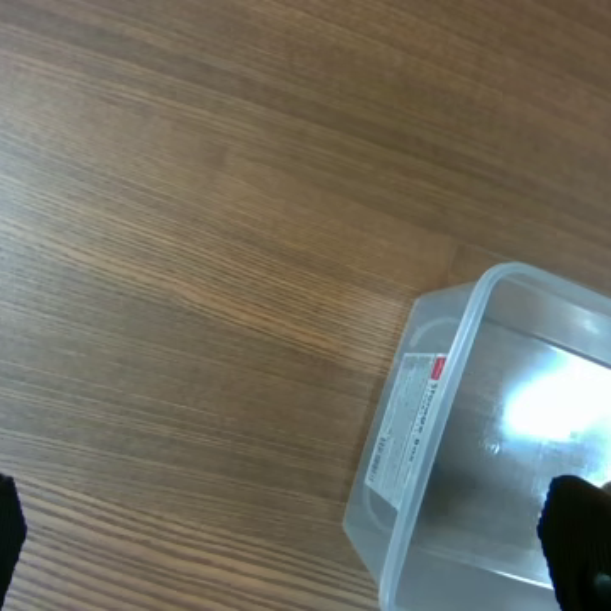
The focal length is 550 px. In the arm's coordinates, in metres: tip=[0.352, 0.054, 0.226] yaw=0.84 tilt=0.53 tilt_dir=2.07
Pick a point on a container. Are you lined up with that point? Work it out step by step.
Container: pixel (550, 384)
Where the gripper would land: (205, 379)
Error right in the image ≈ 0.237 m
Error up in the image ≈ -0.004 m
Image right, in the arm's axes = (cos(yaw), sin(yaw)) = (cos(0.84), sin(0.84)) = (0.667, 0.745)
Image up, in the arm's axes = (-sin(yaw), cos(yaw)) = (-0.745, 0.667)
Move = error right × image right + error up × image up = 0.237 × (0.667, 0.745) + (-0.004) × (-0.745, 0.667) = (0.161, 0.174) m
New position = tip + move = (0.352, 0.054) + (0.161, 0.174) = (0.513, 0.228) m
Length of the move = √(0.161² + 0.174²) = 0.237 m
Lined up (within 0.02 m)? 0.237 ≥ 0.02, so no
